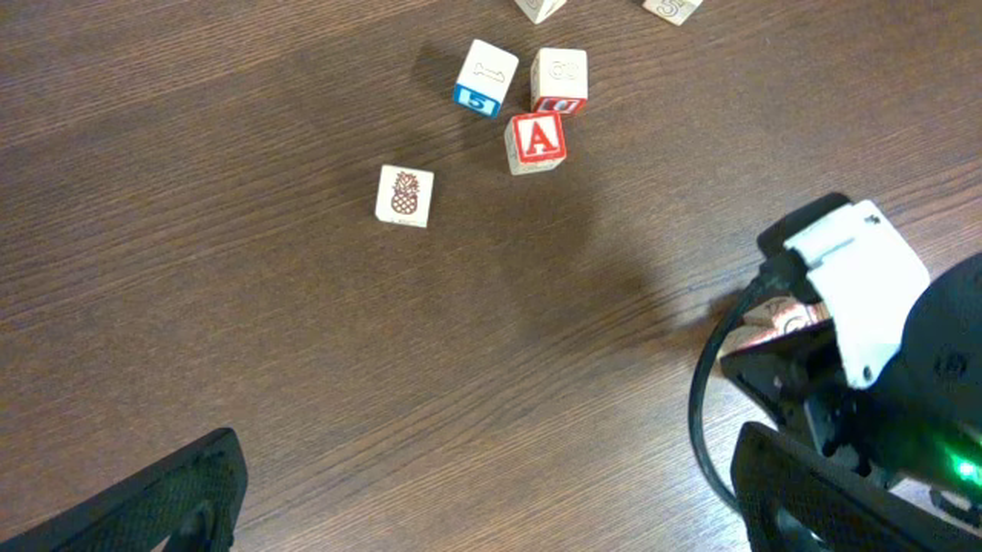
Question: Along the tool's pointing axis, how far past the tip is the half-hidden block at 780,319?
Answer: 20.4 centimeters

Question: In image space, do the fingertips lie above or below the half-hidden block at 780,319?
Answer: Below

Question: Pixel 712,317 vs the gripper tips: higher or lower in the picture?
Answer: Higher

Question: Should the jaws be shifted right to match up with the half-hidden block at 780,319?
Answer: Yep

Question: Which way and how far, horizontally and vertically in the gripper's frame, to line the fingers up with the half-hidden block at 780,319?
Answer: Right 18.5 centimeters; down 9.3 centimeters

